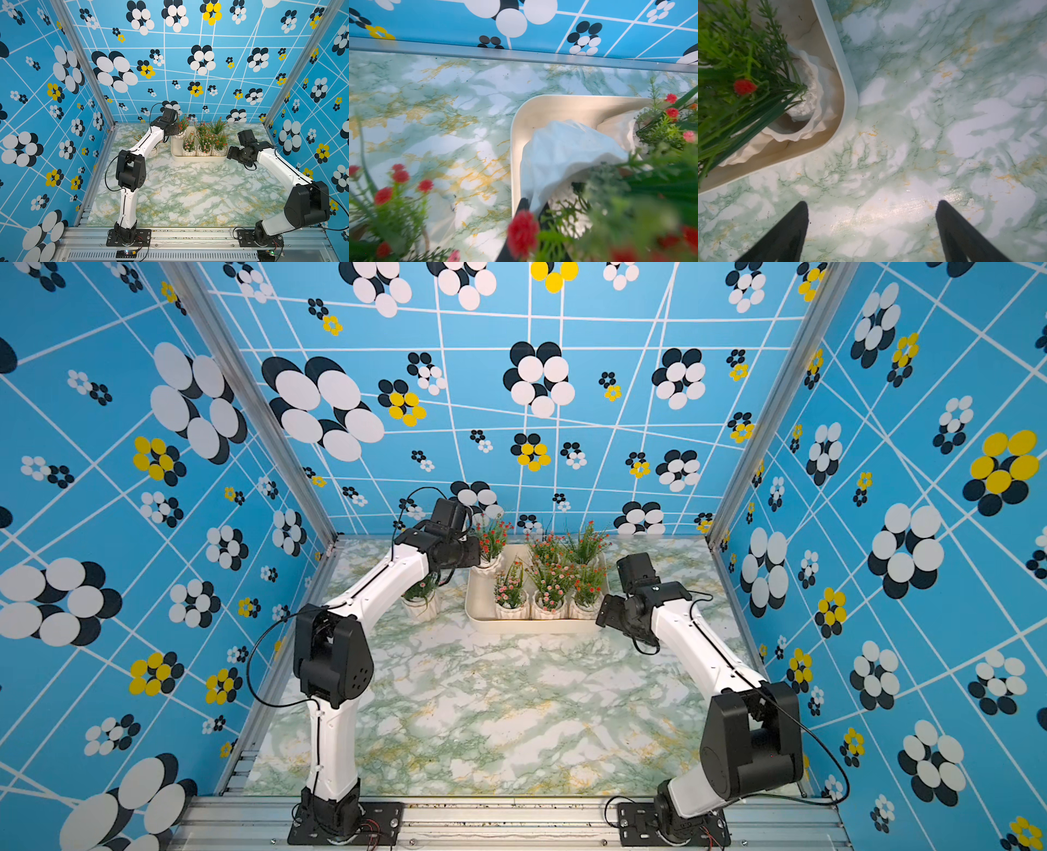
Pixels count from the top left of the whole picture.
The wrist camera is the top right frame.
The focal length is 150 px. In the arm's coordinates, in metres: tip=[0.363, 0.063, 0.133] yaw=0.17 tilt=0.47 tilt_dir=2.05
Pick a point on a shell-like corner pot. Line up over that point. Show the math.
Shell-like corner pot: at (804, 102)
Spot straight below the gripper: (882, 160)
Offset right in the picture ≈ -0.075 m
Offset up in the picture ≈ 0.069 m
Picture right, in the arm's axes = (cos(yaw), sin(yaw)) = (cos(0.17), sin(0.17)) = (0.986, 0.169)
Picture up, in the arm's axes = (-sin(yaw), cos(yaw)) = (-0.169, 0.986)
Move = offset right × picture right + offset up × picture up = -0.075 × (0.986, 0.169) + 0.069 × (-0.169, 0.986) = (-0.086, 0.055) m
Goal = tip + move = (0.363, 0.063) + (-0.086, 0.055) = (0.277, 0.118) m
Length of the move = √((-0.086)² + 0.055²) = 0.102 m
Lined up already (within 0.02 m)? 0.102 ≥ 0.02, so no
